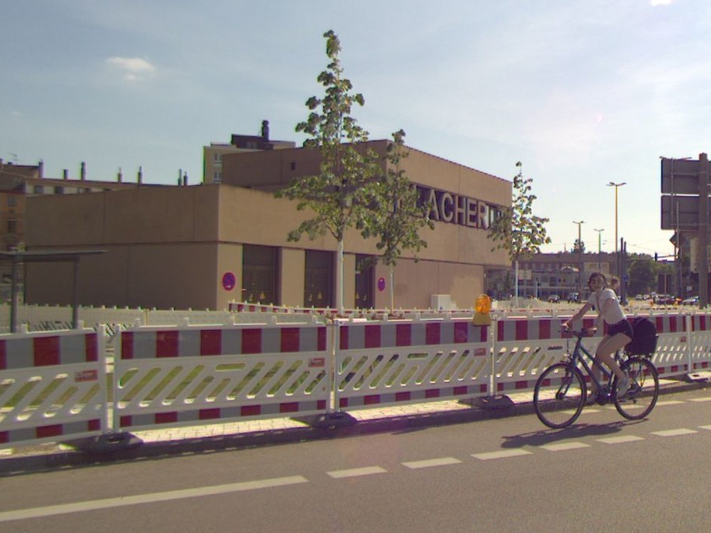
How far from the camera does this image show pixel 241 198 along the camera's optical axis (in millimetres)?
25007

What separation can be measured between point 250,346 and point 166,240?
1779 centimetres

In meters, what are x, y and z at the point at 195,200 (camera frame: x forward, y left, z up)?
(24.42, 4.76, 1.95)

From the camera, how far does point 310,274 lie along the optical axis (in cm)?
2824

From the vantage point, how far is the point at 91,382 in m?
15.3

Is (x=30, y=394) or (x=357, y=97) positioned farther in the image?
(x=357, y=97)

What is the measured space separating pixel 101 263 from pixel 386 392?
20052 millimetres

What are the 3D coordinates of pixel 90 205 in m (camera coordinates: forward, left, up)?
(27.21, 8.58, 1.95)

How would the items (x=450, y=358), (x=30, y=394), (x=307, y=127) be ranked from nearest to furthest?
(x=30, y=394) < (x=307, y=127) < (x=450, y=358)

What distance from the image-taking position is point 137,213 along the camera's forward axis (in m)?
26.0

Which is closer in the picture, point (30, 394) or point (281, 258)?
point (30, 394)

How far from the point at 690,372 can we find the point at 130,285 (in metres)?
19.3

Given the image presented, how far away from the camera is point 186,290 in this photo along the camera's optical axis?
24.6m

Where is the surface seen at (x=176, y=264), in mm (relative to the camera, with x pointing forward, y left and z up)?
(24840, 5373, 50)

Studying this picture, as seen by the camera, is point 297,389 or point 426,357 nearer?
point 297,389

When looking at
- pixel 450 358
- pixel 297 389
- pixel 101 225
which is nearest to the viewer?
pixel 297 389

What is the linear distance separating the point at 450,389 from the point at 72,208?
21544mm

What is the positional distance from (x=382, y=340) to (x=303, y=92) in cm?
632

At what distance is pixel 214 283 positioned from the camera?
78.7 feet

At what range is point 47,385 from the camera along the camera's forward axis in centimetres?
1523

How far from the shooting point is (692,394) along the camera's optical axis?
9.88 meters

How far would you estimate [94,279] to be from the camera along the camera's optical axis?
27.0 meters

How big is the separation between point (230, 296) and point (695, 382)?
50.4ft
